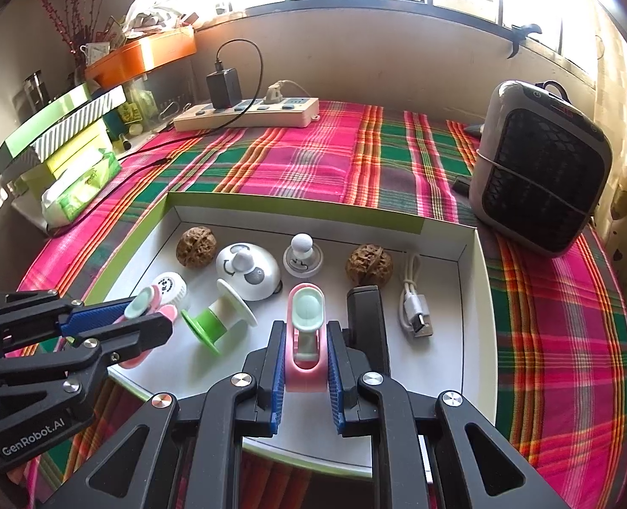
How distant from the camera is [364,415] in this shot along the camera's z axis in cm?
6.6

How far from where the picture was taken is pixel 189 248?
0.16m

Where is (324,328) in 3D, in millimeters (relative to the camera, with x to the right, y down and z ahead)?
(5, 32, 109)

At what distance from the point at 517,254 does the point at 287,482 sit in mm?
235

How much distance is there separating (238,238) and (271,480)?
0.547 ft

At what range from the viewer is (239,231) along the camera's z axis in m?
0.20

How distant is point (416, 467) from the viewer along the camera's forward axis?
0.04 metres

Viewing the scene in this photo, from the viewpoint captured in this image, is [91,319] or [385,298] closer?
[91,319]

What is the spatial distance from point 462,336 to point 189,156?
365mm

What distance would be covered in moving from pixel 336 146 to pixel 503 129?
197mm

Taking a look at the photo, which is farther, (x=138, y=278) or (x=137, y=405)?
(x=138, y=278)

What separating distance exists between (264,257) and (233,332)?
0.05 meters

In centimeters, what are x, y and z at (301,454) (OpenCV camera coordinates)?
(-0.5, 9.9, 10.2)

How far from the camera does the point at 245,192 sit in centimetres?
23.8

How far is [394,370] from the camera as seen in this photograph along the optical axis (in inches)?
5.05

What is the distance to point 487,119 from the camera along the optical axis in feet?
0.50

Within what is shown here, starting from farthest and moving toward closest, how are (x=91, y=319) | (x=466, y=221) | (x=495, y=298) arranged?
(x=466, y=221) > (x=495, y=298) > (x=91, y=319)

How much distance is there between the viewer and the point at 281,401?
79 mm

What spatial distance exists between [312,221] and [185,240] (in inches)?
3.50

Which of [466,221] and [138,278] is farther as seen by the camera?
[466,221]

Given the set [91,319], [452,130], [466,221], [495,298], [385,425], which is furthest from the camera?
[452,130]

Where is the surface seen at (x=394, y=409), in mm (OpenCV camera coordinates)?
(24, 44, 63)

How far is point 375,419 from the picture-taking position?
0.07 metres
